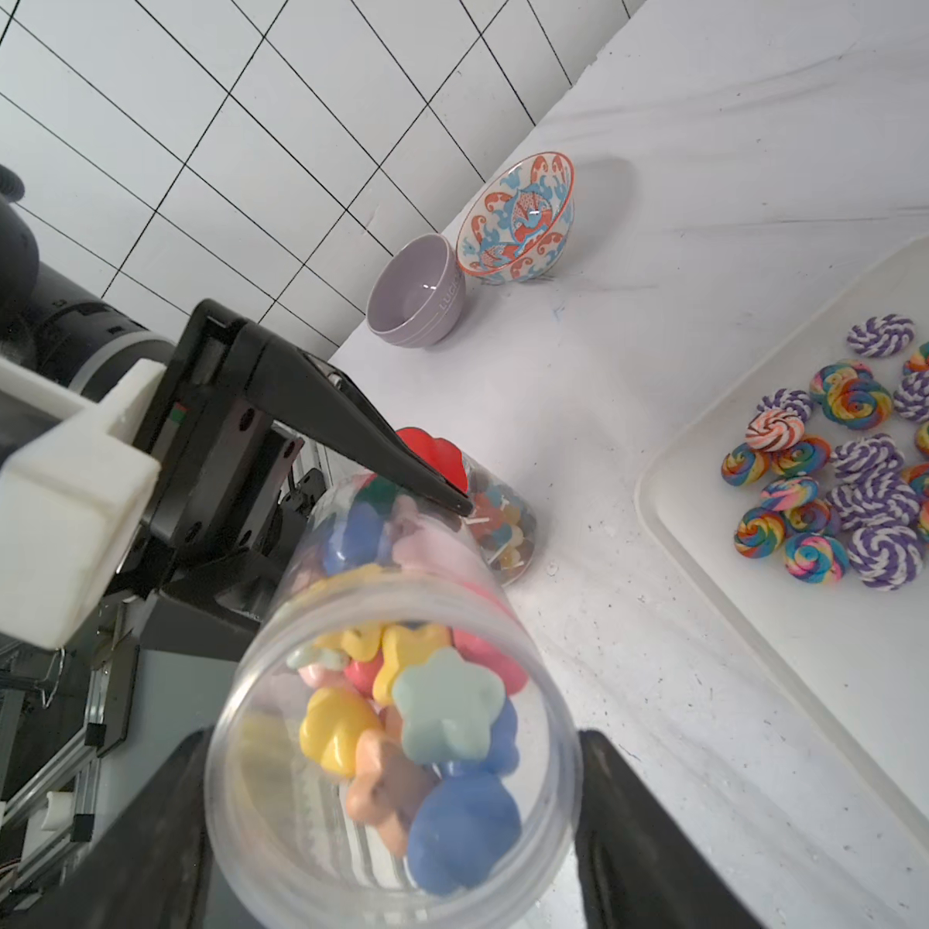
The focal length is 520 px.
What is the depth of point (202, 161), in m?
0.572
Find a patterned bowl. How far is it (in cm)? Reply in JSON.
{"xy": [515, 230], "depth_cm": 52.2}
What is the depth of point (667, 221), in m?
0.417
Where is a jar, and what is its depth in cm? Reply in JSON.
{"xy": [391, 785], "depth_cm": 8.8}
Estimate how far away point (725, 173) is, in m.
0.397
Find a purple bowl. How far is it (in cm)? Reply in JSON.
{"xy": [426, 314], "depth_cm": 50.2}
